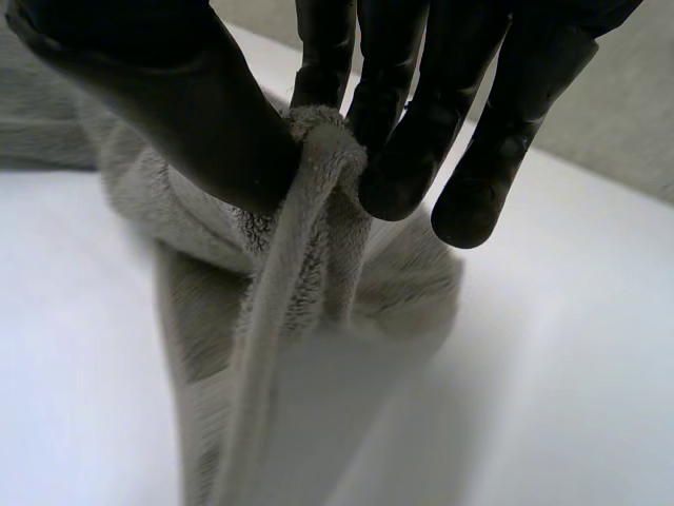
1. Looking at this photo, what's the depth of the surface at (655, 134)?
Seen from the camera, the surface at (655, 134) lies at a depth of 49.6 cm.
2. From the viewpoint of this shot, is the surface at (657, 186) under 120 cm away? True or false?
True
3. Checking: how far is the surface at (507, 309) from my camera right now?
The distance between the lens and the surface at (507, 309) is 34.0 cm.
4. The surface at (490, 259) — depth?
The depth of the surface at (490, 259) is 38.2 cm.
